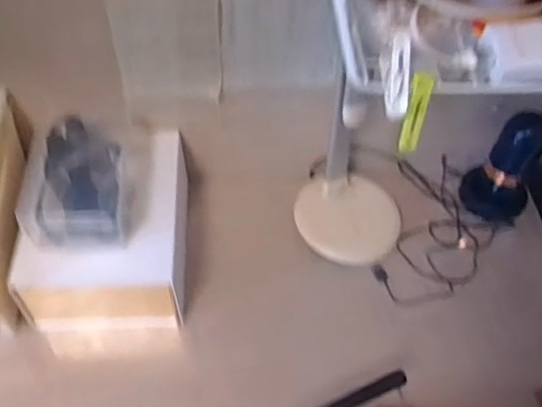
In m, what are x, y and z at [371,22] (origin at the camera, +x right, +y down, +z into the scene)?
(0.070, -0.125, 0.412)

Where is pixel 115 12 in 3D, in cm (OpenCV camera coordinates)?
(-17.4, -21.1, 65.2)

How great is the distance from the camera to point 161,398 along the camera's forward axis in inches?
26.45

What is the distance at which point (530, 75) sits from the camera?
399mm

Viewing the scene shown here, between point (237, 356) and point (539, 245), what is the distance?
0.505 meters

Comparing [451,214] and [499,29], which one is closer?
[499,29]

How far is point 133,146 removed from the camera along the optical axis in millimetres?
735

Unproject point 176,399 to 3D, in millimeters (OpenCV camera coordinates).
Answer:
(-114, 236, 670)

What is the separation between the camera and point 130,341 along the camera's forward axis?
70.5 centimetres

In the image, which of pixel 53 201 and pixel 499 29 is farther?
pixel 53 201

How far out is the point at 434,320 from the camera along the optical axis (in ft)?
2.478

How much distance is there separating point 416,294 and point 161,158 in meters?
0.384

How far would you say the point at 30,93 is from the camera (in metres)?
0.726

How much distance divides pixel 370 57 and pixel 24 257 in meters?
0.453

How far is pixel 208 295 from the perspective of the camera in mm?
717

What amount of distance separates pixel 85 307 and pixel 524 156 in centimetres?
59.3

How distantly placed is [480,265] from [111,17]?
57.4cm

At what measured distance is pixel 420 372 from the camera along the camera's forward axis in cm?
70.0

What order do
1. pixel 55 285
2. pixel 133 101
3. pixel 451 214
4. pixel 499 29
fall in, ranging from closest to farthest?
pixel 499 29 → pixel 55 285 → pixel 133 101 → pixel 451 214

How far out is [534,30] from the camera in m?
0.393

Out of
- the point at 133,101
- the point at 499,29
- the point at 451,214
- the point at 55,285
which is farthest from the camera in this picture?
the point at 451,214

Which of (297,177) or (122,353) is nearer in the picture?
(122,353)

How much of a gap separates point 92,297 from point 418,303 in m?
0.421
